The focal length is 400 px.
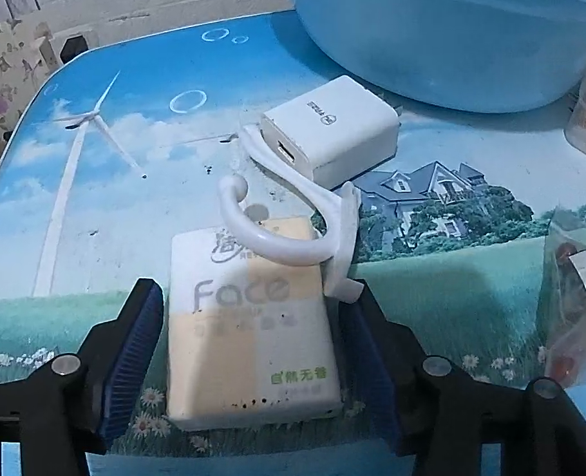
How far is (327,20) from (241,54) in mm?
77

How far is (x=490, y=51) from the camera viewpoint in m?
0.13

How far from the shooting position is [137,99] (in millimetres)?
208

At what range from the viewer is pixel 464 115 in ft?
0.60

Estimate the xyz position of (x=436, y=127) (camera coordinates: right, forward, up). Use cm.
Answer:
(7.1, 17.9, 5.1)

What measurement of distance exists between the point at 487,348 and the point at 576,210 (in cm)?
8.4

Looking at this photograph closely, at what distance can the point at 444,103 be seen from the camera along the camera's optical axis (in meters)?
0.17

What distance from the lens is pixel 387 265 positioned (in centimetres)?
13.9

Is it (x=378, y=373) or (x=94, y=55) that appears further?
(x=94, y=55)

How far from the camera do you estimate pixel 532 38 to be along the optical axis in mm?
120

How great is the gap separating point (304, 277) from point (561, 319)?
8.3 cm

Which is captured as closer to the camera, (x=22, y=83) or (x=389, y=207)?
(x=389, y=207)

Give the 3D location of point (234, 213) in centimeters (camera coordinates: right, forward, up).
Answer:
(-1.8, 12.1, 0.7)

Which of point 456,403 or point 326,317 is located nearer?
point 456,403

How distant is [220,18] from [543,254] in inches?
29.69

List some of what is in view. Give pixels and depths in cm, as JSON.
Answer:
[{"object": "hook", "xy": [283, 250], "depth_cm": 11.6}, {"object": "tissue pack", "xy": [250, 325], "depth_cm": 11.0}]

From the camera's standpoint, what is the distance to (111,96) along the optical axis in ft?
0.70

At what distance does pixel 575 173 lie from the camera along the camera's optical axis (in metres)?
0.16
